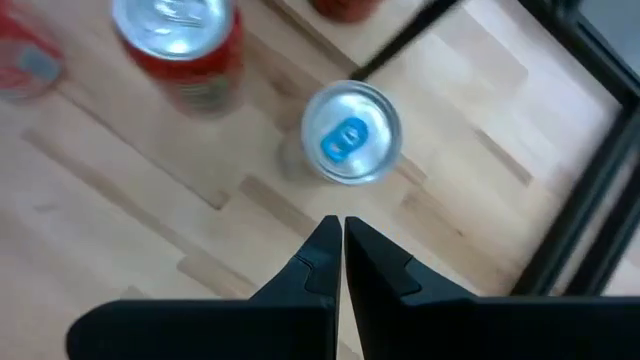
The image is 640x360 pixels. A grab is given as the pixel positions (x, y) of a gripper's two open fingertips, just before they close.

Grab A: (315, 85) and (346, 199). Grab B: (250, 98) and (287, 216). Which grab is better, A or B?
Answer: A

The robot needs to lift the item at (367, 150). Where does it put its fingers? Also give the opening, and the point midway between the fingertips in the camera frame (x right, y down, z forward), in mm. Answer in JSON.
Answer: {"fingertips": [[305, 85], [372, 194]], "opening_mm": 75, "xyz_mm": [13, -21, 192]}

